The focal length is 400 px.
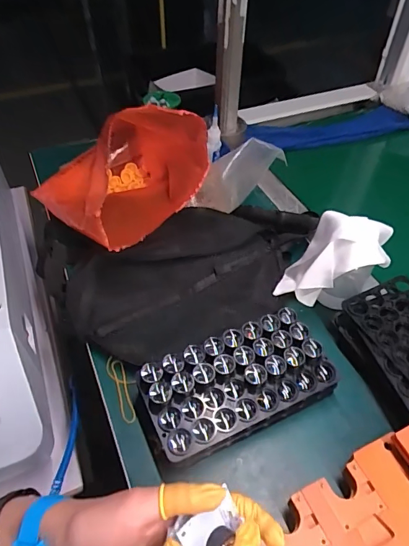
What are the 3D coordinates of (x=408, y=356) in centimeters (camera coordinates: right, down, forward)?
(21.5, 8.8, 42.5)

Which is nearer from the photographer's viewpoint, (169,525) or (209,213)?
(169,525)

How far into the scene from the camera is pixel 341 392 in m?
0.444

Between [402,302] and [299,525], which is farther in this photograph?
[402,302]

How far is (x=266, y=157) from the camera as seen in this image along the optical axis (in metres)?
0.548

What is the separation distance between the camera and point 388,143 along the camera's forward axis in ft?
2.822

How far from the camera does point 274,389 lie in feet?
1.364

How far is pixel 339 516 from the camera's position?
1.122 ft

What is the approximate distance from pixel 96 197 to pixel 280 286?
26.9 centimetres

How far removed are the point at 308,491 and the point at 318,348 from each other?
0.136 meters

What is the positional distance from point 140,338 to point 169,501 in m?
0.246

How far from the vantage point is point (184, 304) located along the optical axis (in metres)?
0.517

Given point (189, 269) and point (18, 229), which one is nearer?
point (189, 269)

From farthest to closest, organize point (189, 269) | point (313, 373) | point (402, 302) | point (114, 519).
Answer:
point (189, 269) > point (402, 302) > point (313, 373) > point (114, 519)

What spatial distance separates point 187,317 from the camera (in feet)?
1.676

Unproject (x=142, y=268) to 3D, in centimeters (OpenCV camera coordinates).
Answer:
(-8.1, -0.6, 53.0)

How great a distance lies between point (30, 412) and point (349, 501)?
39.3 cm

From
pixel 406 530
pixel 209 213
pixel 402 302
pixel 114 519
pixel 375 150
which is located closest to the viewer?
pixel 114 519

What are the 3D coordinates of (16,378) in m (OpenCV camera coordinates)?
(-0.241, 0.136, 0.519)

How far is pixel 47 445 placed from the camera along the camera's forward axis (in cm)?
58.1

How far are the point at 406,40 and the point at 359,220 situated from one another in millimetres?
675

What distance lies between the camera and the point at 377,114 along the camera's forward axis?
889 mm

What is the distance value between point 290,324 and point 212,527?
0.753 ft
